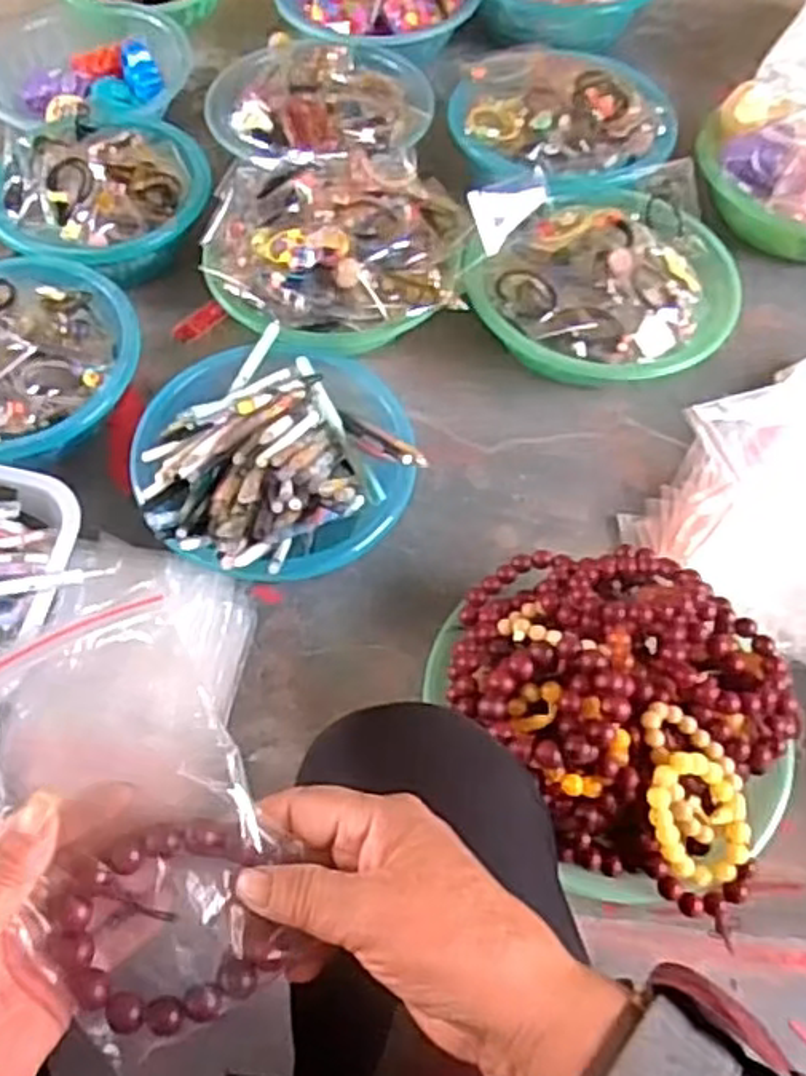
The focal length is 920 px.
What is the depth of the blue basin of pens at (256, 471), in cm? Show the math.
Opposite edges: (129, 460), (423, 460)
Actual size ≈ 24.0 cm
Apparent size = 423 − 129 = 294 px
Distance from the camera = focal length × actual size / apparent size = 920 × 24.0 / 294 = 75.1 cm
